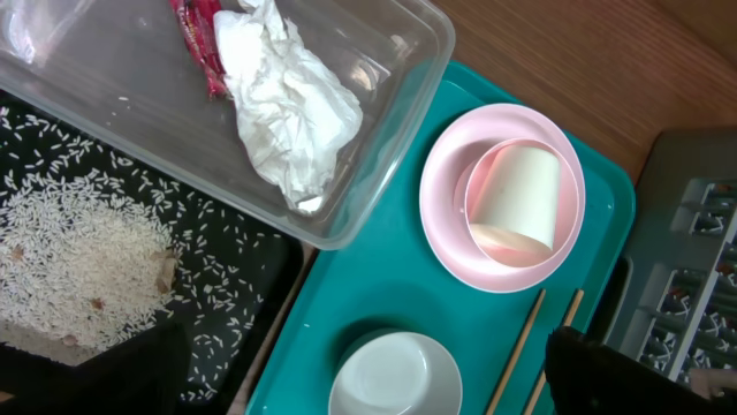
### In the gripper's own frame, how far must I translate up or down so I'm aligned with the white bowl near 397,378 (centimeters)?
The up/down move of the end effector in its own frame that lines it up with the white bowl near 397,378 is 23.9 centimeters down.

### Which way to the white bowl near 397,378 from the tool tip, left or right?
I'd say right.

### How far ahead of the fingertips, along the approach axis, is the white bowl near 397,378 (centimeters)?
Around 18.5 centimeters to go.

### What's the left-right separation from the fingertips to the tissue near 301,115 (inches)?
2.1 inches left to line up with the tissue near 301,115.

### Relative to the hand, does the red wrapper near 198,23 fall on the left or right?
Left, as far as I can tell.

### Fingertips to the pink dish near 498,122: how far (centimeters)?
33.3 centimeters from the fingertips.

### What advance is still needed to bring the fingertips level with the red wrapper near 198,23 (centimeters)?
Roughly 23.8 centimeters.

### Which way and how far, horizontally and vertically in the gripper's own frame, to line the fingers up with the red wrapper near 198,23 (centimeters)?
Aligning the claw with the red wrapper near 198,23 in the end effector's frame takes 12.7 centimeters left and 7.4 centimeters up.

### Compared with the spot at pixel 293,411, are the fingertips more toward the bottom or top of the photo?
The fingertips are nearer the top of the photo than the spot at pixel 293,411.

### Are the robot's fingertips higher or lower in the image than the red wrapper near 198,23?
The robot's fingertips are lower in the image.

